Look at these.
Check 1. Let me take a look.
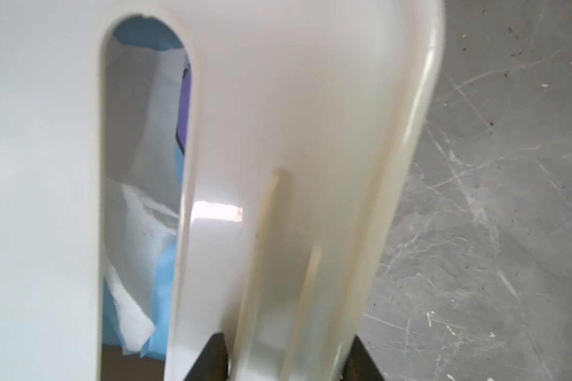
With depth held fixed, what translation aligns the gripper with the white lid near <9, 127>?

Needs 75mm left and 57mm up to point at the white lid near <9, 127>.

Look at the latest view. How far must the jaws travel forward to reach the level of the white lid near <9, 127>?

Around 20mm to go.

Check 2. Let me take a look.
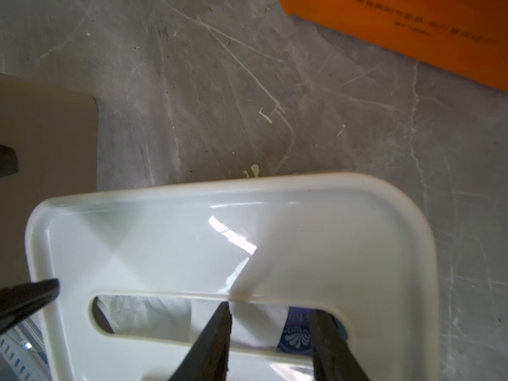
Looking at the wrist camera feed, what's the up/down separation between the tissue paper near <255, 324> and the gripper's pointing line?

The tissue paper near <255, 324> is 16mm down.

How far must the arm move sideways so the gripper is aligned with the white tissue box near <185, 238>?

Close to 40mm left.

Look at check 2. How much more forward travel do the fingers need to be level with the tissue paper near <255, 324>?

Approximately 5mm.

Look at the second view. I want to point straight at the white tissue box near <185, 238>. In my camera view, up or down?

Up in the wrist-cam view.

